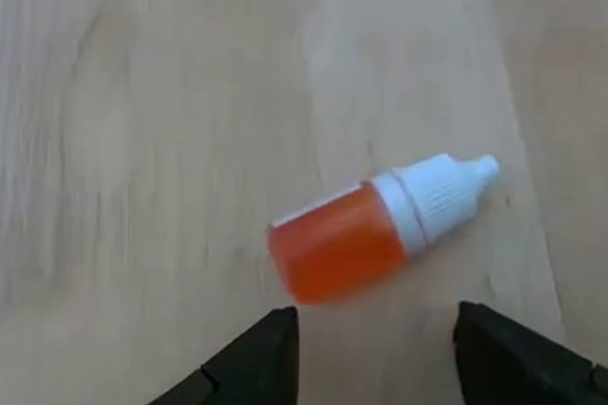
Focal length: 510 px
Query: To pick up the white cap, how wide is it across? Give it in centimetres.
Result: 1.5 centimetres
